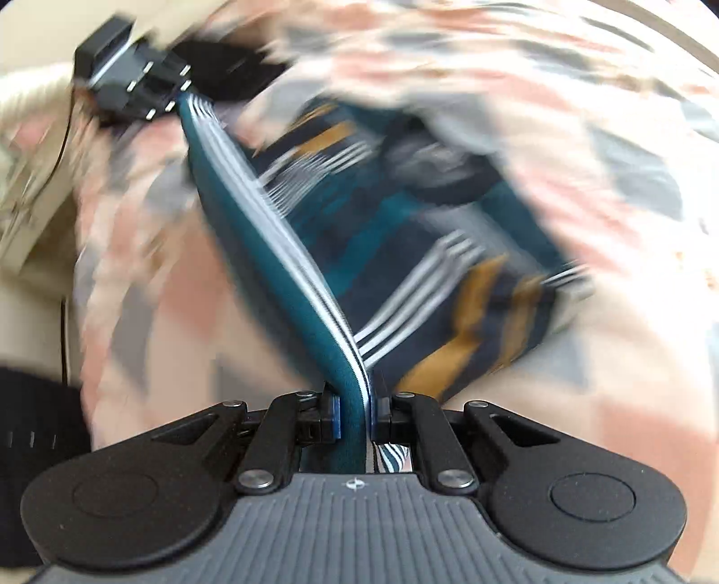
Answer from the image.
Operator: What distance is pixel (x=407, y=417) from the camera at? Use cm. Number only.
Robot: 9.4
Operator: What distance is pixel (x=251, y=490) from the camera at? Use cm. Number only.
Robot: 5.4
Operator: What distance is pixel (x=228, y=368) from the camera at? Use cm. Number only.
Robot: 33.9
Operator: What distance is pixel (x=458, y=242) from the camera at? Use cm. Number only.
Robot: 31.8
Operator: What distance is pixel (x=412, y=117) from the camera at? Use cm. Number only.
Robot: 39.5
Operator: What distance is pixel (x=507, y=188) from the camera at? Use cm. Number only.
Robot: 31.7
